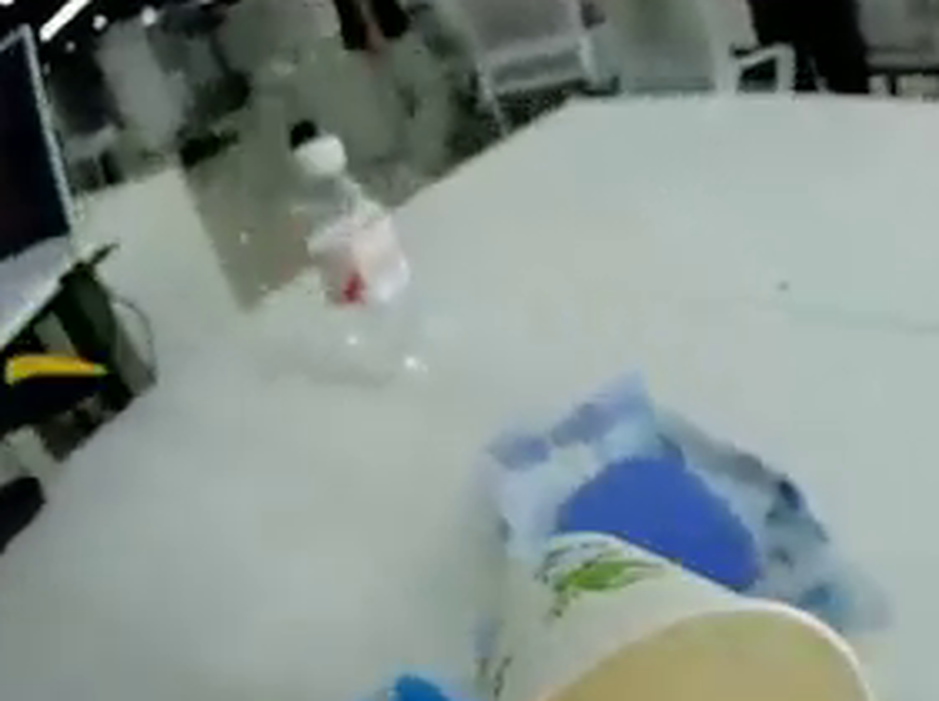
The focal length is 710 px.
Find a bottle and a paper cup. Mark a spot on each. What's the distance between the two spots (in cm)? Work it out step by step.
Bottle: at (352, 242), depth ≈ 44.6 cm
Paper cup: at (680, 682), depth ≈ 10.1 cm
Offset across the image ≈ 20.1 cm
Depth offset = 44.6 − 10.1 = 34.5 cm
Distance = √(offset across the image² + depth offset²) = √(20.1² + 34.5²) = 39.9 cm
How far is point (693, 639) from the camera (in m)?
0.100
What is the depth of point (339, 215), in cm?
44.4
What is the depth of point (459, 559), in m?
0.352
